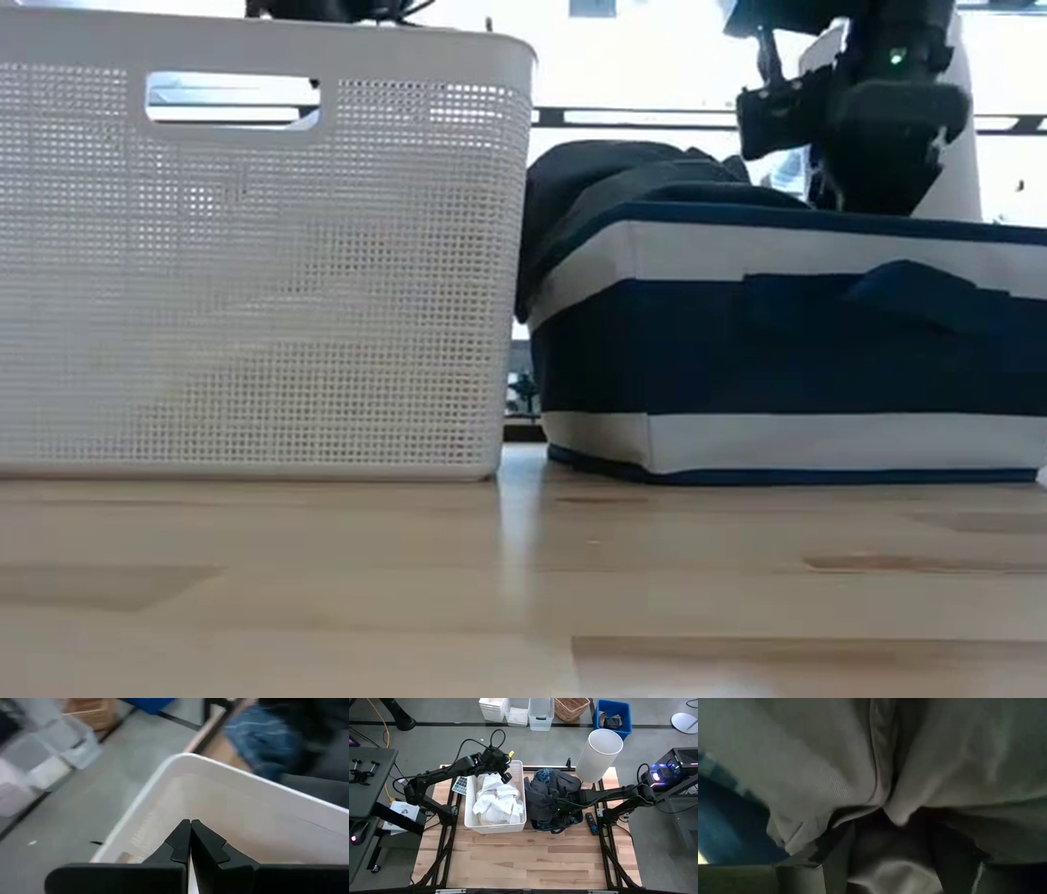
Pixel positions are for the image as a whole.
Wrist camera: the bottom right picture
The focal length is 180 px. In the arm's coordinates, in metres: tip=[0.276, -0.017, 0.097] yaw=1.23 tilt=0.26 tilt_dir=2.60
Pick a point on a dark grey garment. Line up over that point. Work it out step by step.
Dark grey garment: pixel (888, 780)
Spot straight below the gripper: (890, 826)
Offset right in the image ≈ -0.004 m
Offset up in the image ≈ 0.029 m
Image right, in the arm's axes = (cos(yaw), sin(yaw)) = (cos(1.23), sin(1.23)) = (0.334, 0.942)
Image up, in the arm's axes = (-sin(yaw), cos(yaw)) = (-0.942, 0.334)
Move = offset right * image right + offset up * image up = -0.004 * (0.334, 0.942) + 0.029 * (-0.942, 0.334) = (-0.029, 0.006) m
Target = tip + move = (0.276, -0.017) + (-0.029, 0.006) = (0.247, -0.011) m
Length of the move = sqrt((-0.029)^2 + 0.006^2) = 0.030 m
Lined up before the move (within 0.02 m)? 0.030 >= 0.02, so no
